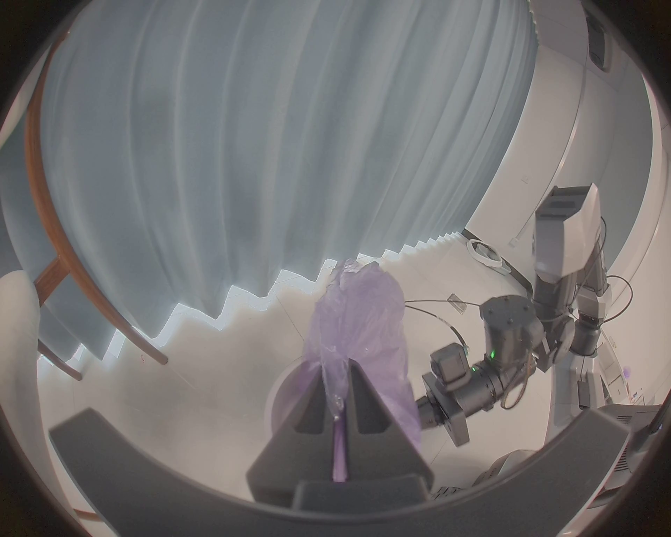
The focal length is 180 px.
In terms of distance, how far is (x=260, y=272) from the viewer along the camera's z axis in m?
0.474

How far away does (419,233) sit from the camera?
1074 millimetres

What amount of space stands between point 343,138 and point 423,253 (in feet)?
3.308

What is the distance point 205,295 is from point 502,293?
6.066 ft

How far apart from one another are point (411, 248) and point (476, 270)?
2.164 feet

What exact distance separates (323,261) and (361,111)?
17.98 inches

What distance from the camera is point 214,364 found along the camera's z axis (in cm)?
38.6

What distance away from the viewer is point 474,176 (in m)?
1.030

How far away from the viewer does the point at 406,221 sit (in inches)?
34.83

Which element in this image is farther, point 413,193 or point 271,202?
point 413,193

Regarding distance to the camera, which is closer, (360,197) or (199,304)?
(199,304)

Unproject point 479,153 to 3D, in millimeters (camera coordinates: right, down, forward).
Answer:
(915, -732, 837)

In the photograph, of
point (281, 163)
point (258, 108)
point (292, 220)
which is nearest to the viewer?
point (258, 108)

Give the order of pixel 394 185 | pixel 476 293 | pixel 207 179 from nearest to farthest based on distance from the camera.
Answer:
pixel 207 179 → pixel 394 185 → pixel 476 293

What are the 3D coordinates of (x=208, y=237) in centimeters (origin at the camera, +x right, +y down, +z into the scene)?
(-27.9, -6.7, 34.5)

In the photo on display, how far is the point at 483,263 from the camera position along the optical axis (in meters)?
1.405

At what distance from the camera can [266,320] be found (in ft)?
1.781

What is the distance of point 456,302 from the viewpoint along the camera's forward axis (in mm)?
868

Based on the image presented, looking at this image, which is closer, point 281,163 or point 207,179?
point 207,179

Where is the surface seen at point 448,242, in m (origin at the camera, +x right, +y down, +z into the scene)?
(1.049, -0.240, 1.501)

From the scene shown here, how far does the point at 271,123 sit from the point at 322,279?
59.2 cm

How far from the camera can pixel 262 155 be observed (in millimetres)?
287

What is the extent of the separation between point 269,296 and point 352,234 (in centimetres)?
38.9
